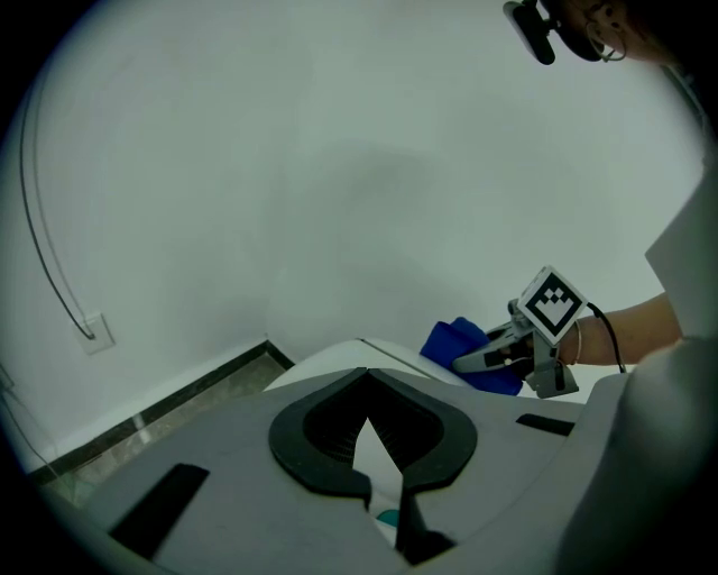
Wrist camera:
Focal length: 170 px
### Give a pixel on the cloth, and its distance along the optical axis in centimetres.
(458, 343), 22 cm

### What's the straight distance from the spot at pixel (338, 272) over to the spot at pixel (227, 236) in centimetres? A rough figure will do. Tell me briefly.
Approximately 35 cm.

